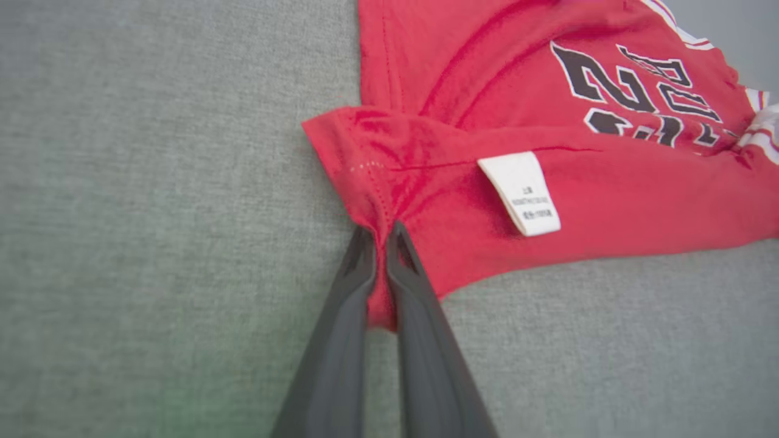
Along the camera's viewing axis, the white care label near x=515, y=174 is 11.1 cm out.
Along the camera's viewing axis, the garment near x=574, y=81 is 17.1 cm out.
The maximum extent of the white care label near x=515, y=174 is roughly 3.3 cm.
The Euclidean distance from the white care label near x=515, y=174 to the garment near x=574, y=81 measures 10.5 cm.
